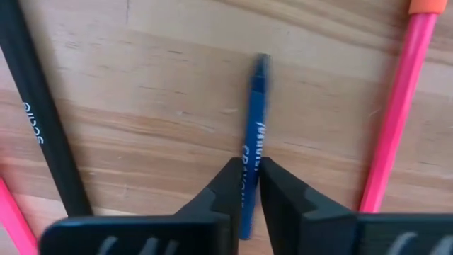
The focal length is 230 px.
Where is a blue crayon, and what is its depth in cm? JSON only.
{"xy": [252, 134], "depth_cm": 9.6}
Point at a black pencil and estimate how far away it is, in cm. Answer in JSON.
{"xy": [43, 121], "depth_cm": 9.3}
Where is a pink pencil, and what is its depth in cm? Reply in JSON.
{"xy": [398, 112], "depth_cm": 9.5}
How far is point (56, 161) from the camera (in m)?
0.10
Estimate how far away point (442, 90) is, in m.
0.10
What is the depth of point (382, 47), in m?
0.09
